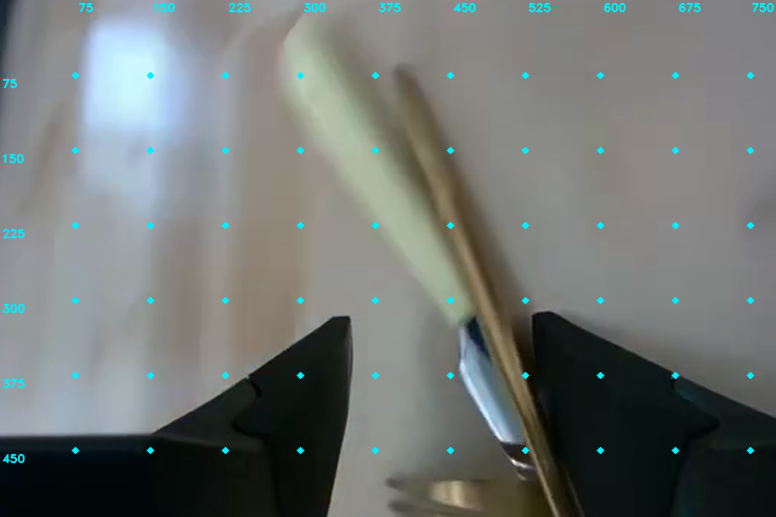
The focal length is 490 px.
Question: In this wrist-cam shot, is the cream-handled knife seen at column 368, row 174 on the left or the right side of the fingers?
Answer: left

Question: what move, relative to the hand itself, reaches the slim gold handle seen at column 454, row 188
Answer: right: 0.3cm; up: 3.1cm; forward: 1.4cm

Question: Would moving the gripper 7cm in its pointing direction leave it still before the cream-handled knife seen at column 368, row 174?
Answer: no

